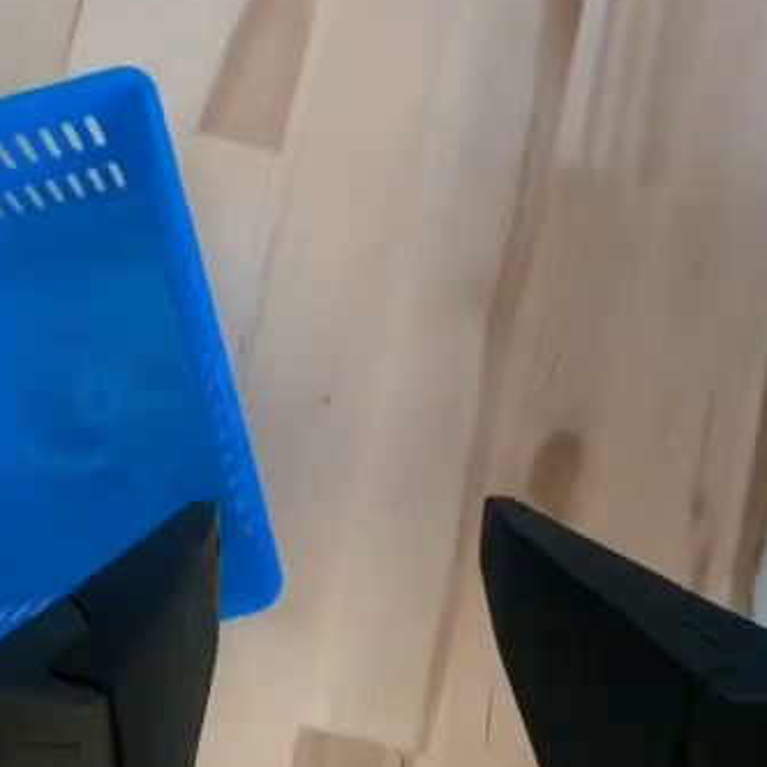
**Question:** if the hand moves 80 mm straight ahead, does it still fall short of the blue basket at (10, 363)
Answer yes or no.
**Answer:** yes

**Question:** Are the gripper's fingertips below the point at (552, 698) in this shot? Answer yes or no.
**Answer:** No.

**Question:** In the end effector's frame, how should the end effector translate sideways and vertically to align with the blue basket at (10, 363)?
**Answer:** It's 108 mm to the left and 23 mm down in the gripper's frame.

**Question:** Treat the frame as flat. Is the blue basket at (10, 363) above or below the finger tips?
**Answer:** In the frame, the blue basket at (10, 363) is above the finger tips.

